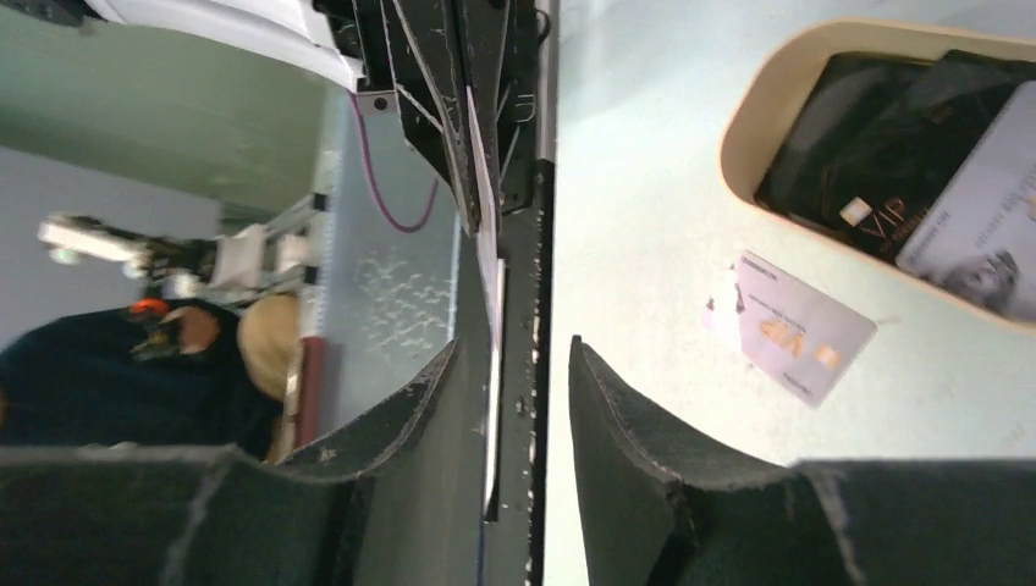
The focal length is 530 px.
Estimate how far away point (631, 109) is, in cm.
41.0
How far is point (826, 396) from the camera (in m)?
0.276
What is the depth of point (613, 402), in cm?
9.9
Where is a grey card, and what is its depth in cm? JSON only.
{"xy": [800, 335], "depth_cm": 29.0}
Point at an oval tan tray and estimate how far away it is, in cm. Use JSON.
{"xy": [847, 36], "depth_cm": 26.4}
